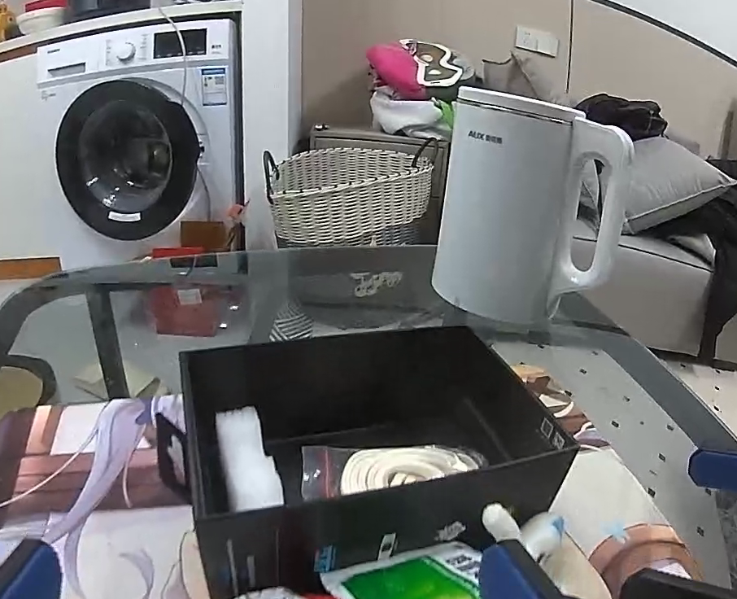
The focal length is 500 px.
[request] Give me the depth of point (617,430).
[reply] 35.8 cm
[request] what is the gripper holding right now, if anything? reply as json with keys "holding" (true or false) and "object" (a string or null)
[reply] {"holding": false, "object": null}
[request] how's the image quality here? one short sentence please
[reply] the room is lit well enough to see everything, but the picture is a bit soft and lacks fine detail.
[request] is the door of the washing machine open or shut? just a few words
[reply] it's shut
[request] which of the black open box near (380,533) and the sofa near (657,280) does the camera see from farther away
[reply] the sofa
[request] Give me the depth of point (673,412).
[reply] 40.3 cm
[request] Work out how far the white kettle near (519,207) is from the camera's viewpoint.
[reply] 46.4 cm
